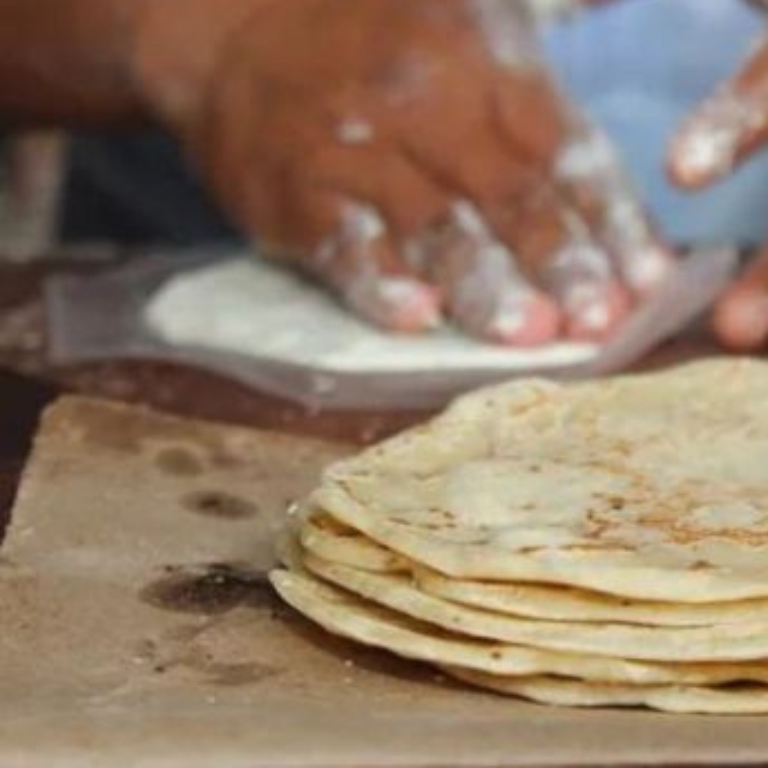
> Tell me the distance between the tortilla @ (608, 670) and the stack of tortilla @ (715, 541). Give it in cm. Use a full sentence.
A straight line from the tortilla @ (608, 670) to the stack of tortilla @ (715, 541) would be 5.1 centimetres long.
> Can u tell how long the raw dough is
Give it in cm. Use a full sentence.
The estimated length of the raw dough is 12.1 centimetres.
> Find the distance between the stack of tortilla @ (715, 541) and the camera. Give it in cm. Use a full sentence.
From the viewpoint of this photo, the stack of tortilla @ (715, 541) is 83.4 centimetres away.
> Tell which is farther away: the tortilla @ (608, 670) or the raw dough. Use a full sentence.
Of the tortilla @ (608, 670) and the raw dough, the more distant from the viewpoint is the raw dough.
